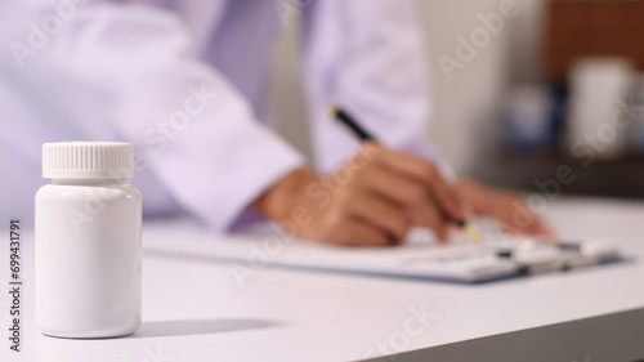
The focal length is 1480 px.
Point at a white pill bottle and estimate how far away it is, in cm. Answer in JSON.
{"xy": [86, 240], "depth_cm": 64.3}
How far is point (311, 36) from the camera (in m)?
1.219
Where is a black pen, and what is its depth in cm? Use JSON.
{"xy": [371, 138], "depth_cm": 96.0}
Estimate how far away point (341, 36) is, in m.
1.184
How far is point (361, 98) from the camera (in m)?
1.191
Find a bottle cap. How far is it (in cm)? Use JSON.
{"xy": [88, 160], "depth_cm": 64.1}
